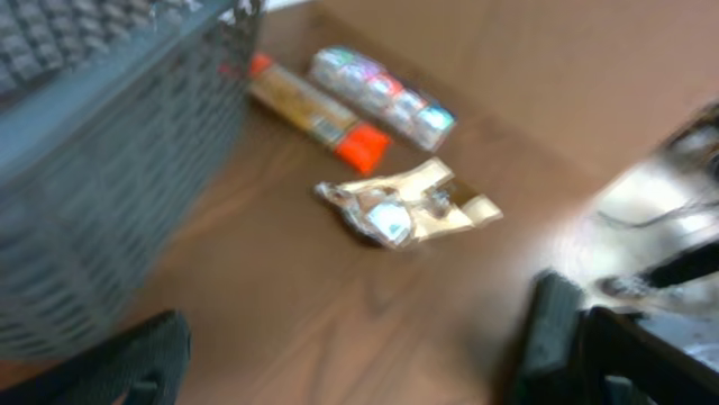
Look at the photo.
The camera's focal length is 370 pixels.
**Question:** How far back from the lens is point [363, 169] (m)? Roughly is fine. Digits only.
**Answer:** 0.56

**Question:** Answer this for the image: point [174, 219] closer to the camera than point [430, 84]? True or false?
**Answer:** true

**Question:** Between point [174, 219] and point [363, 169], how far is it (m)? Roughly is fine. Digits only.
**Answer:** 0.28

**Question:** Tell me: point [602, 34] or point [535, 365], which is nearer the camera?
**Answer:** point [535, 365]

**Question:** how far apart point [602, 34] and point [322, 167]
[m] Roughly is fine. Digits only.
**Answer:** 0.55

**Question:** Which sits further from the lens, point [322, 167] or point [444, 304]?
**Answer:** point [322, 167]

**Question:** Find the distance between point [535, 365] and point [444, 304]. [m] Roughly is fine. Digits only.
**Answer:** 0.12

